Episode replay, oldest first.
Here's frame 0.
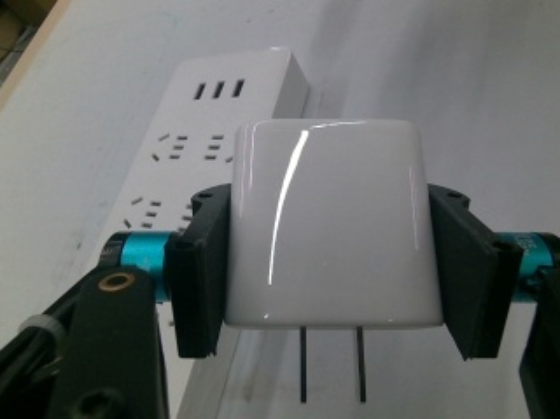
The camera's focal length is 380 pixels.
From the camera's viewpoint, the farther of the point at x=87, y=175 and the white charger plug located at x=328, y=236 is the point at x=87, y=175.
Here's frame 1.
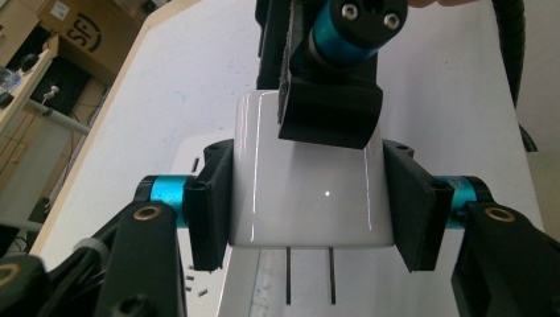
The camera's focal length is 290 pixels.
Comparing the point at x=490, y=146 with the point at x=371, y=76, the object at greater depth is the point at x=490, y=146.
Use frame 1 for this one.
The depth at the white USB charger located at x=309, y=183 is 3.1 in.
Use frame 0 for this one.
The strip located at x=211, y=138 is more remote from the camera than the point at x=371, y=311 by 5.5 in.
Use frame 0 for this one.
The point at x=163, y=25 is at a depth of 13.7 in.
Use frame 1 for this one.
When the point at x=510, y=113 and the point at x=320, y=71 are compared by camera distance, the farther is the point at x=510, y=113.
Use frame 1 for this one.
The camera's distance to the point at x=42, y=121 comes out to 62.7 in.
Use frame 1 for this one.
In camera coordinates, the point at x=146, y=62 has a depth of 18.5 in.
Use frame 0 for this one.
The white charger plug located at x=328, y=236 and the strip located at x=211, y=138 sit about 6.0 in from each other.
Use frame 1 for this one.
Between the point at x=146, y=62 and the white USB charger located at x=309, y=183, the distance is 19.0 in.
